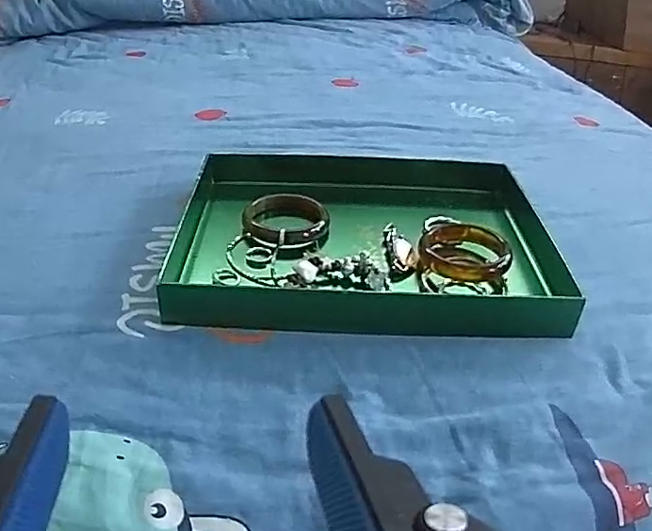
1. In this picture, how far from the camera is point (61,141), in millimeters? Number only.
658
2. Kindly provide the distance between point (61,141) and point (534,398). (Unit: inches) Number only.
23.9
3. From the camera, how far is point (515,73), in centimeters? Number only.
102.9
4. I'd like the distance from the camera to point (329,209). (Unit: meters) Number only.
0.524
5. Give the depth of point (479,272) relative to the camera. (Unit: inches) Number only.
16.9
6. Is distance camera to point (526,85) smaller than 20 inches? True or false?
False
